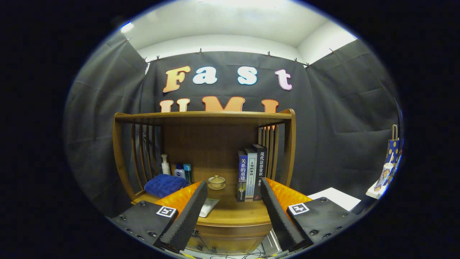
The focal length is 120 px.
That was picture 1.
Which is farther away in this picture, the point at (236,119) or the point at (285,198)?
The point at (236,119)
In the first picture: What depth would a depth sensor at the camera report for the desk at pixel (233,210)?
About 36.8 cm
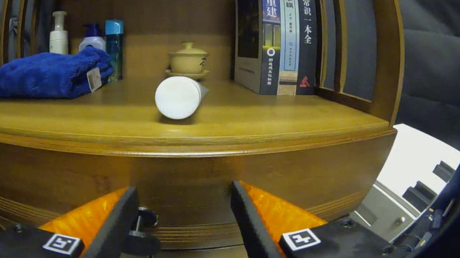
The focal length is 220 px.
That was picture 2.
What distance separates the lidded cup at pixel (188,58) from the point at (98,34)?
About 21.6 cm
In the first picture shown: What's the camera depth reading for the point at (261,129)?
About 56.6 cm
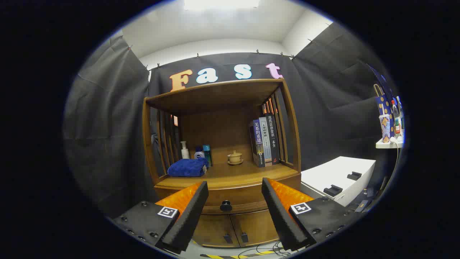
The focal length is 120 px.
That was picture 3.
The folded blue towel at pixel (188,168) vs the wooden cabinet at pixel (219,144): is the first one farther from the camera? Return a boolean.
False
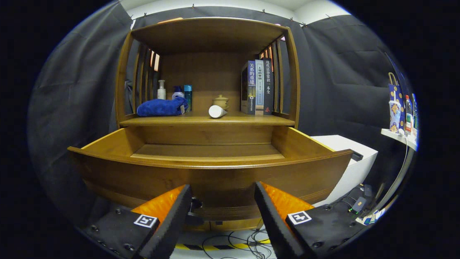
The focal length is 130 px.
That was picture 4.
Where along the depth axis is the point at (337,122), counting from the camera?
About 110.3 cm
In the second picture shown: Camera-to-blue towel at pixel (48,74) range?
About 19.1 cm
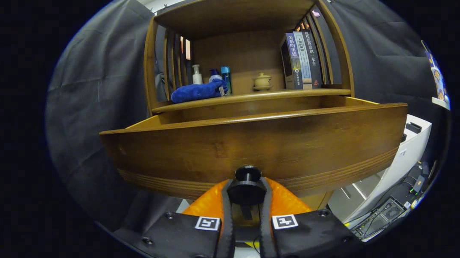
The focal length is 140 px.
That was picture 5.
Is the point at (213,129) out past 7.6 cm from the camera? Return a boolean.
True
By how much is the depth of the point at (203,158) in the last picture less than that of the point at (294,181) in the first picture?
81.2 cm
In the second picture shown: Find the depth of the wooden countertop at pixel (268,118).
About 20.8 cm
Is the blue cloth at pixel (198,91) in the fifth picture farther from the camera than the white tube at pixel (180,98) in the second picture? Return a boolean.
True
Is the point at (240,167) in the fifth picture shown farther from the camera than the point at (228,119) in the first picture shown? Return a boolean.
False
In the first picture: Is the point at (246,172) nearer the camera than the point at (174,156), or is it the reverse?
The point at (246,172)
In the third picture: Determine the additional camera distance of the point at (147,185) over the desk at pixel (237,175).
About 36.0 cm
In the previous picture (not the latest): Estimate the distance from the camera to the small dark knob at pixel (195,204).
About 14.0 cm
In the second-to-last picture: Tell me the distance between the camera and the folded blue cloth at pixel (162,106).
About 43.5 cm
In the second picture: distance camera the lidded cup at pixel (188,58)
About 38.3 cm
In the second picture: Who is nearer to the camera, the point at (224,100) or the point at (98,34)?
The point at (224,100)
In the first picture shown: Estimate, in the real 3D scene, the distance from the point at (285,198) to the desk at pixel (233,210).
About 39.6 cm
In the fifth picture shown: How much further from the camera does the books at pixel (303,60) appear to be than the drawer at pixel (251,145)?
About 24.2 cm
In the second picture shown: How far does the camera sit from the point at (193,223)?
About 16.3 cm
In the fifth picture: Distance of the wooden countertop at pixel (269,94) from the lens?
About 29.4 cm
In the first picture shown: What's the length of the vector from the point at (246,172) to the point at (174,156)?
About 44.3 cm
